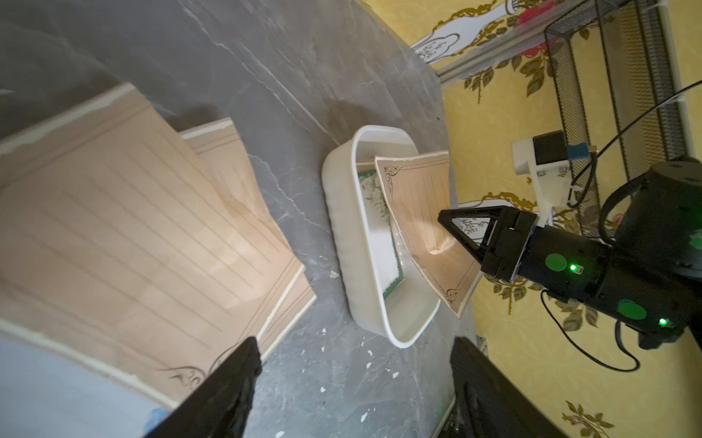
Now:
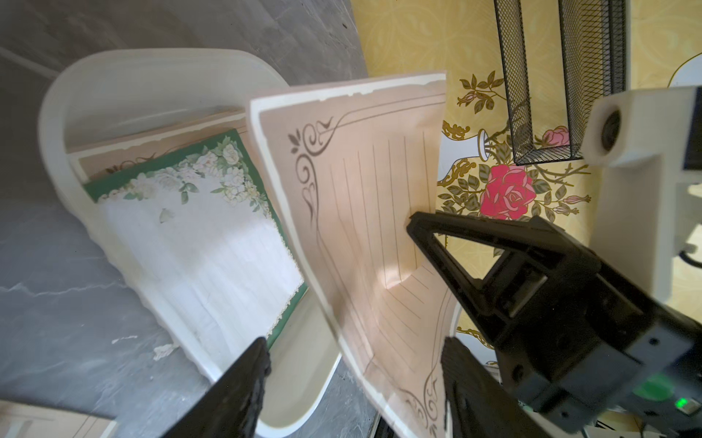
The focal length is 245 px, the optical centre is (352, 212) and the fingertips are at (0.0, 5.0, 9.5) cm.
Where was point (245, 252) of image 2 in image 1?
[375, 239]
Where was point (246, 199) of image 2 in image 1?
[379, 208]
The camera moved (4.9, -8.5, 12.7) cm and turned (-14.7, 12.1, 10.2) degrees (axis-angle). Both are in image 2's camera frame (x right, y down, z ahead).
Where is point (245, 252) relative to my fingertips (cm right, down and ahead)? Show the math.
Match in image 1: (375, 239)
Lens distortion: small
Without the rotation = (375, 239) rotated by (14.7, -12.1, -10.2) degrees = (322, 176)
Parallax in x = 322 - 245 = 77 px
Pixels from centre = 322 - 352 = -30 px
Depth = (focal length * move right - pixels from centre * move ahead) / parallax = (245 * 4.9 - (-30) * 12.7) / 77 = (1200.5 - (-381)) / 77 = 1581.5 / 77 = 20.5 cm
Right of the camera: about -9.0 cm
Down from the camera: about 3.1 cm
From the fingertips = (right, down, depth) - fingertips = (-9.0, 3.1, 20.5) - (0.0, 5.0, 9.5) = (-9.0, -1.9, 11.0) cm
Between the fingers? no
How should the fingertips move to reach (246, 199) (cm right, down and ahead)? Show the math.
Match in image 1: (379, 208)
Lens distortion: small
Without the rotation = (379, 208) rotated by (14.7, -12.1, -10.2) degrees = (320, 143)
Parallax in x = 320 - 246 = 74 px
Pixels from centre = 320 - 352 = -32 px
Depth = (focal length * move right - pixels from centre * move ahead) / parallax = (245 * 4.9 - (-32) * 12.7) / 74 = (1200.5 - (-406.4)) / 74 = 1606.9 / 74 = 21.7 cm
Right of the camera = (x - centre x) * depth / focal length = (246 - 352) * 21.7 / 245 = -9.4 cm
Down from the camera = (y - centre y) * depth / focal length = (199 - 212) * 21.7 / 245 = -1.2 cm
From the fingertips = (right, down, depth) - fingertips = (-9.4, -1.2, 21.7) - (0.0, 5.0, 9.5) = (-9.4, -6.2, 12.2) cm
Between the fingers? no
